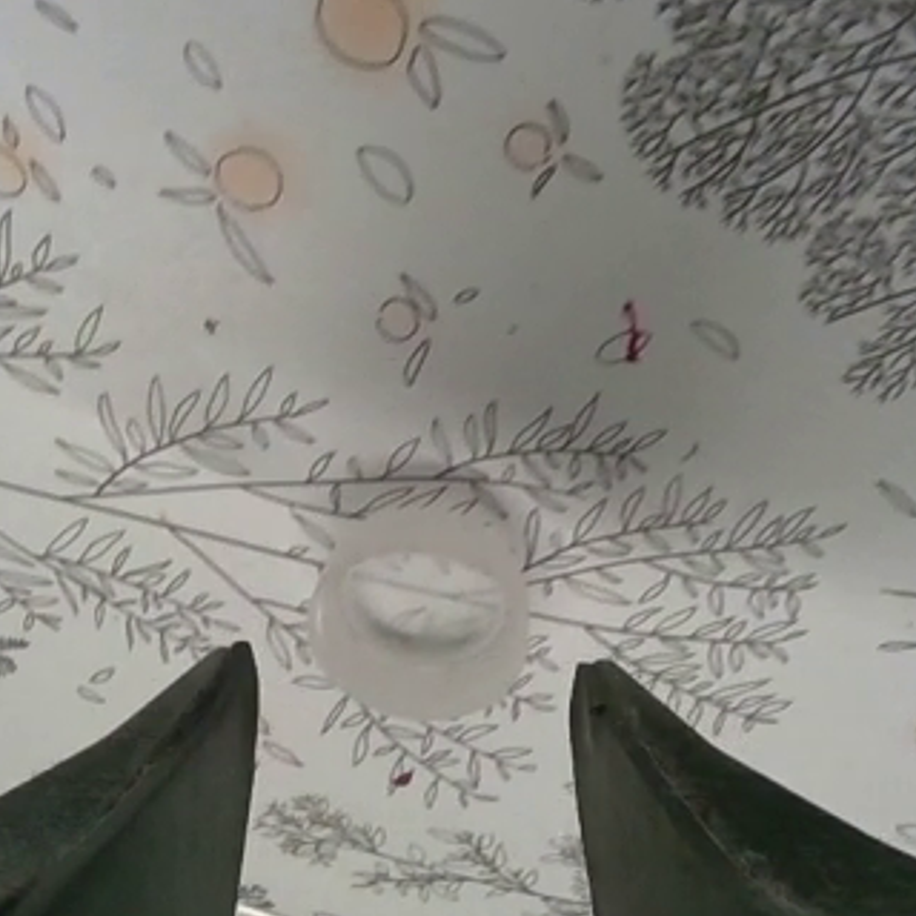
* **the small round whitish cap grasp width:** 0.034 meters
* **camera-to-small round whitish cap distance:** 0.178 meters
